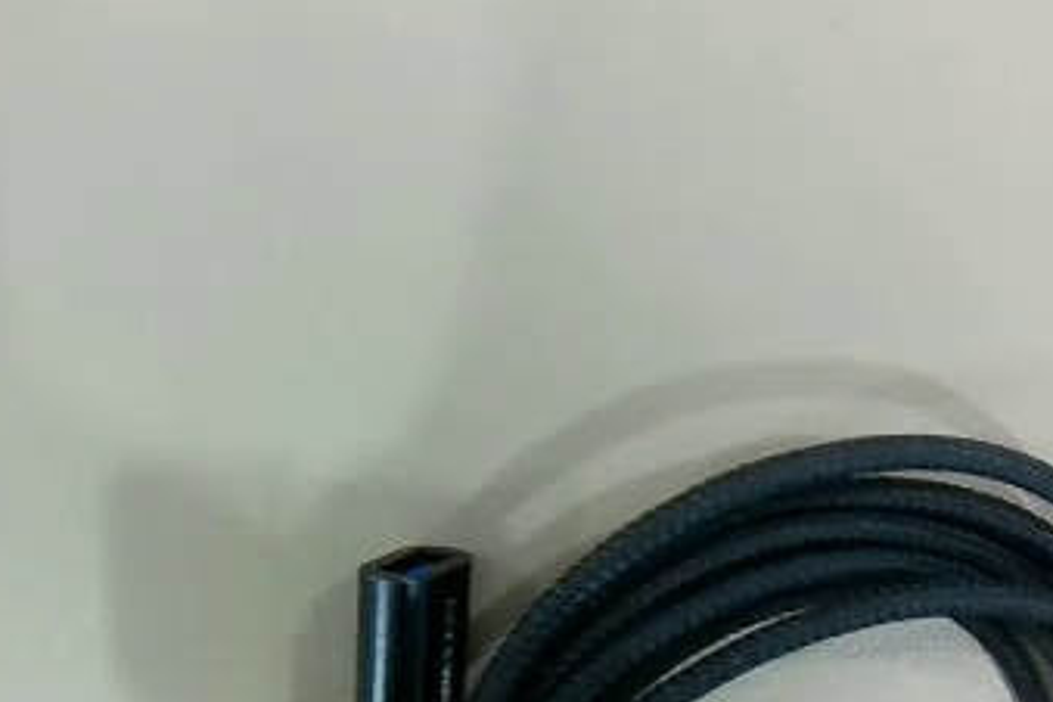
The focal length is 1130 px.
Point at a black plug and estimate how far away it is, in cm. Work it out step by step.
Location: (417, 638)
Edges: (355, 697), (461, 699)
Size in the image = √((461 − 355)² + (699 − 697)²) = 106 px
Real size ≈ 1.3 cm
Distance from the camera = focal length × real size ÷ size in the image = 1130 × 1.3 ÷ 106 = 13.9 cm
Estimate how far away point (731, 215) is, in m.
0.132
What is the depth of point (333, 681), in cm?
15.2
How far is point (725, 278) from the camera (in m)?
0.134
